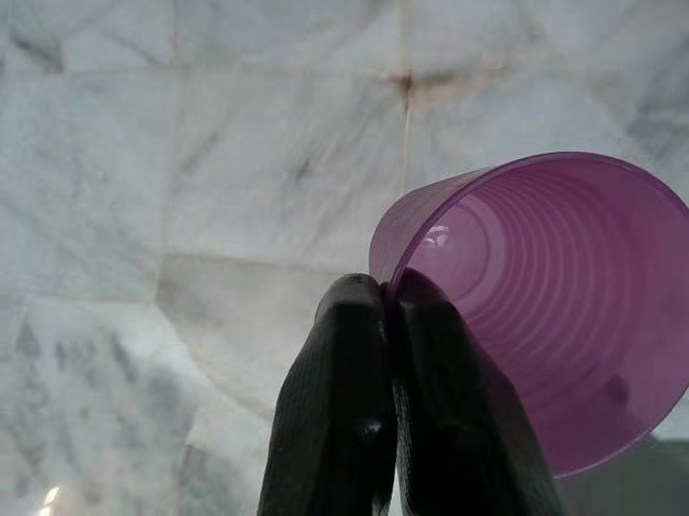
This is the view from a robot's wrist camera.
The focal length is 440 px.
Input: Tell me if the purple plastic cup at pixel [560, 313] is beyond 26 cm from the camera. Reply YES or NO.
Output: NO
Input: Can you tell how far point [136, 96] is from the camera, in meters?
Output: 0.778 m
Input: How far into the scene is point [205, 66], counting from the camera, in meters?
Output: 0.764 m
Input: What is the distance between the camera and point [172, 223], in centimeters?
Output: 72.0 cm
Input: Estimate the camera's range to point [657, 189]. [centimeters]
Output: 9.0 cm
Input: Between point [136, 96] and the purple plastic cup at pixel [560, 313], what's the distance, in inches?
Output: 33.1 in
